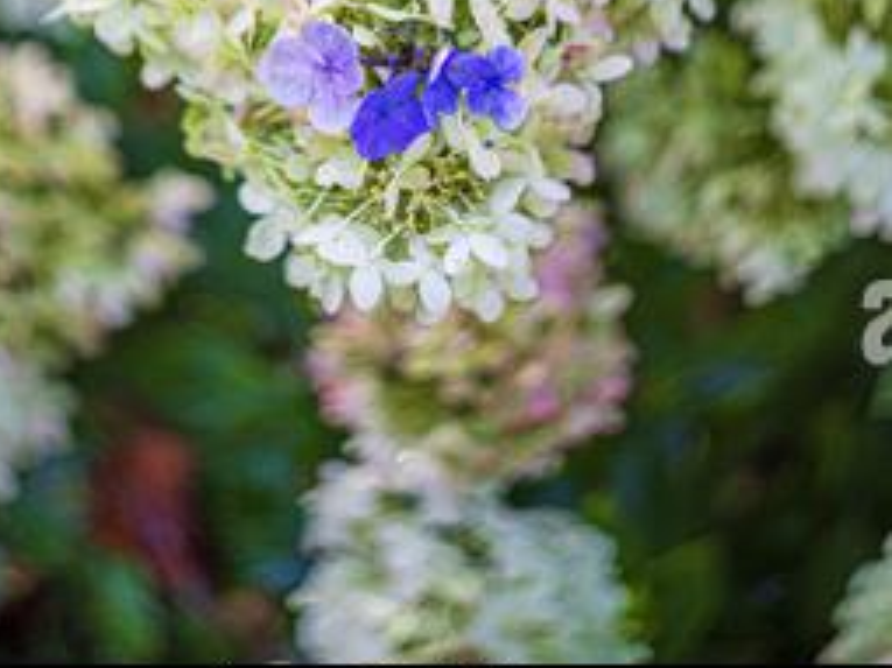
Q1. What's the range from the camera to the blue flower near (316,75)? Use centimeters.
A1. It's 78.1cm away.

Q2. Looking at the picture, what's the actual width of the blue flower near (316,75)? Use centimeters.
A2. Just about 2.6cm.

